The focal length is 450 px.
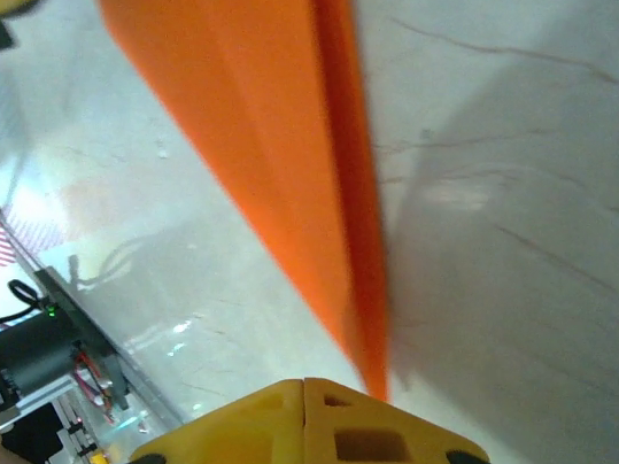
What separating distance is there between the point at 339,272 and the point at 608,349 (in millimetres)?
48

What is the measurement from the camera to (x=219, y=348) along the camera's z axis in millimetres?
172

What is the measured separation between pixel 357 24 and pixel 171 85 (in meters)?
0.07

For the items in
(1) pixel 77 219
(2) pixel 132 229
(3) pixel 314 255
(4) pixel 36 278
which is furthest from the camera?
(4) pixel 36 278

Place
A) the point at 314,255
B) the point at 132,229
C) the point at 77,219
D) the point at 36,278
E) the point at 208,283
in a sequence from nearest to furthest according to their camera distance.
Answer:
the point at 314,255 < the point at 208,283 < the point at 132,229 < the point at 77,219 < the point at 36,278

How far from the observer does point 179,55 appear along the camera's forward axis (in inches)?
4.36

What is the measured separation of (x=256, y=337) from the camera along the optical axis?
0.14 m

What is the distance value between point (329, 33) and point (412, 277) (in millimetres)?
45

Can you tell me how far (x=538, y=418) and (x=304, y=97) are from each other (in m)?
0.07

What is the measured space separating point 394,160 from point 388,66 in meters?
0.01

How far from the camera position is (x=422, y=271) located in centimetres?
8.2

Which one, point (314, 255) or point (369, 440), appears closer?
point (369, 440)

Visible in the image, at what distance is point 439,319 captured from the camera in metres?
0.08

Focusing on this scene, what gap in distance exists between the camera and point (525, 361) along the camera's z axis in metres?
0.07

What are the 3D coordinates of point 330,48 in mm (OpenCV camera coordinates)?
(3, -31, 76)

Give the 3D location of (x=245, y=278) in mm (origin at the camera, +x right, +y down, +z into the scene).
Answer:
(-19, 14, 134)

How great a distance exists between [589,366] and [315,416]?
0.137ft

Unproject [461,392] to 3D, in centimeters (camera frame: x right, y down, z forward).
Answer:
(2.9, 3.1, 8.6)

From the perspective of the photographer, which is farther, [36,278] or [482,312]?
[36,278]

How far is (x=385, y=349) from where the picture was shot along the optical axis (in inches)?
3.81

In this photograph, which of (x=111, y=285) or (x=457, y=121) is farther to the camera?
(x=111, y=285)

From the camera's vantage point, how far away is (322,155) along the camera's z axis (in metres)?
0.09

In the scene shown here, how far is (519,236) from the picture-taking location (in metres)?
0.07
